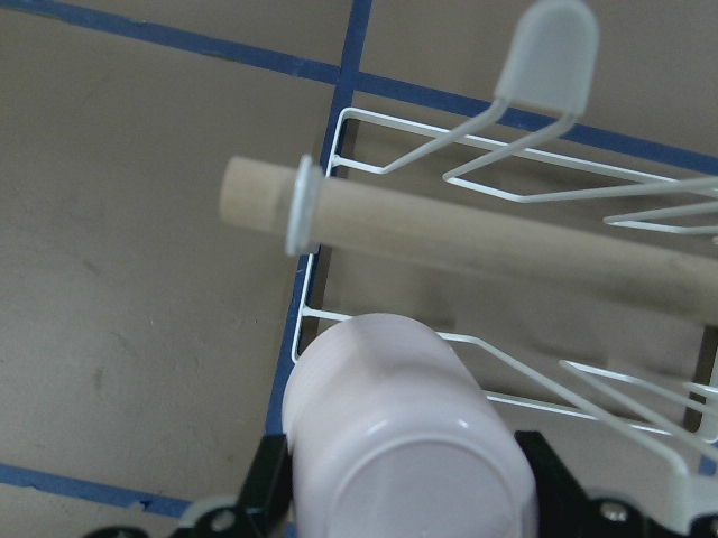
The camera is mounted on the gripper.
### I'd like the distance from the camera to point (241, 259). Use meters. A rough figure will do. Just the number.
0.27

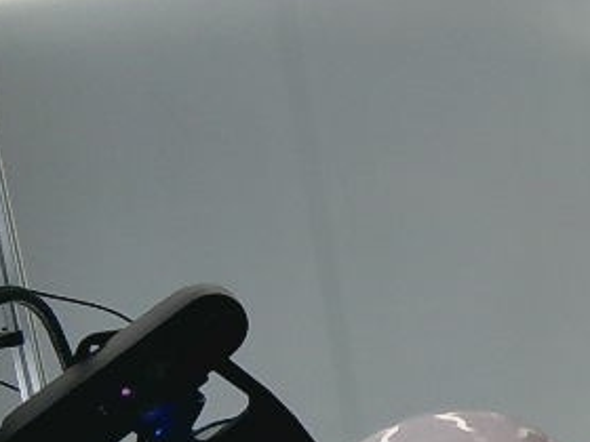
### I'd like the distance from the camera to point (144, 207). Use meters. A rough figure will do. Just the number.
2.24

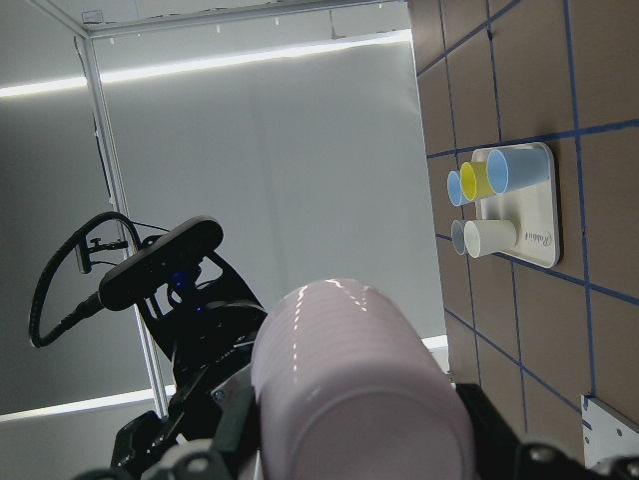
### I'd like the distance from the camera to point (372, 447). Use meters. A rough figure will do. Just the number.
0.11

